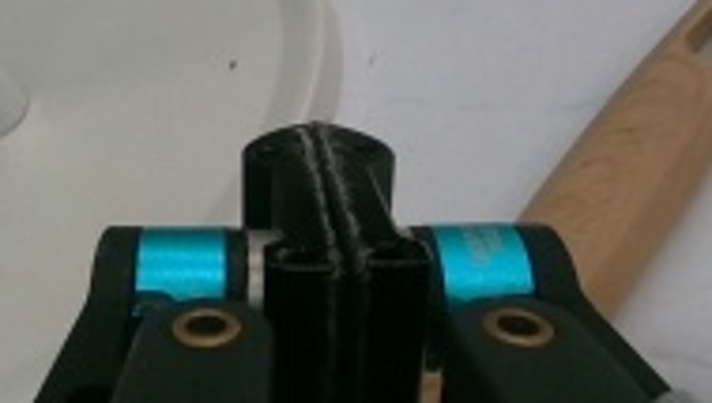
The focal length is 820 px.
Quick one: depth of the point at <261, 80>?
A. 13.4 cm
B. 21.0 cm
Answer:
B. 21.0 cm
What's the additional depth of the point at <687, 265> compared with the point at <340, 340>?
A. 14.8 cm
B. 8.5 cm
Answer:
B. 8.5 cm
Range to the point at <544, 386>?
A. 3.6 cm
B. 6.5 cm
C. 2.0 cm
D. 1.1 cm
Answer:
B. 6.5 cm
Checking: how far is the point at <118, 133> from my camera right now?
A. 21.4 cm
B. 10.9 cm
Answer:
A. 21.4 cm
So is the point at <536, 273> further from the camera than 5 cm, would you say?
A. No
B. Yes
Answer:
B. Yes
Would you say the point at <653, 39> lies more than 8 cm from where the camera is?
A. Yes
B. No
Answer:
A. Yes
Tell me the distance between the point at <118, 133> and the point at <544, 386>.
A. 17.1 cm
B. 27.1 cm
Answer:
A. 17.1 cm
